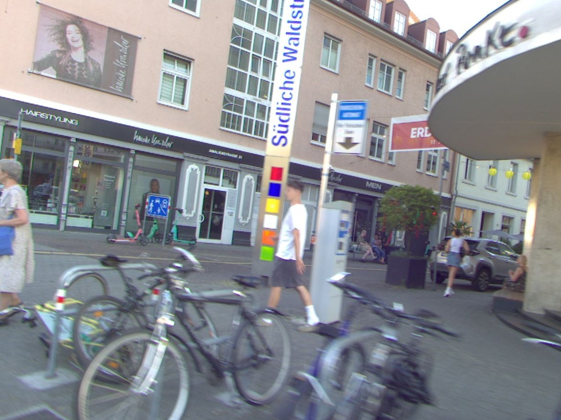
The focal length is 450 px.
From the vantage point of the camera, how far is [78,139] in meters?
15.6

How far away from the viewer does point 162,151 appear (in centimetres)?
1705

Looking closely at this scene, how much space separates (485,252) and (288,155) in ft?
24.5

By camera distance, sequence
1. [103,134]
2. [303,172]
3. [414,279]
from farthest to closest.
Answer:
1. [303,172]
2. [103,134]
3. [414,279]

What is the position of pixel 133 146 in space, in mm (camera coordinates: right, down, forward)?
(-5147, -2162, 16503)

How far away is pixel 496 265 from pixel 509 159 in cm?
345

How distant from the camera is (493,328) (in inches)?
284

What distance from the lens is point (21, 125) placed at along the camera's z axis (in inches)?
580

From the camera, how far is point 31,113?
1473 cm

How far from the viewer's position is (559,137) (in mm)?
8043

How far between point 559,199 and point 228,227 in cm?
1313

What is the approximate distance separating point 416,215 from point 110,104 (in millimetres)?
10889

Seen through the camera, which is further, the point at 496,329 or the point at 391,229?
the point at 391,229

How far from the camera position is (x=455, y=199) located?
26.7 metres

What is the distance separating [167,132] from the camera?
17034 mm

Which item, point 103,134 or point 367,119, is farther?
point 103,134

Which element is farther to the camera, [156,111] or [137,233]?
[156,111]

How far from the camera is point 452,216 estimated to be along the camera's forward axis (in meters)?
26.7

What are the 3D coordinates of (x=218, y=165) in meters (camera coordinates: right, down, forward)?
(-2.44, -1.71, 18.28)

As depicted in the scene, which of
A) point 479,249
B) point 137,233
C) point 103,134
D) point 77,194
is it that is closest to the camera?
point 479,249

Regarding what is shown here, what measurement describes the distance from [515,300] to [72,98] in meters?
14.3

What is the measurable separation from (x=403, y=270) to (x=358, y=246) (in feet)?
24.8

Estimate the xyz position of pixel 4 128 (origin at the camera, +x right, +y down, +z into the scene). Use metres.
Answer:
(-8.39, -2.41, 14.71)
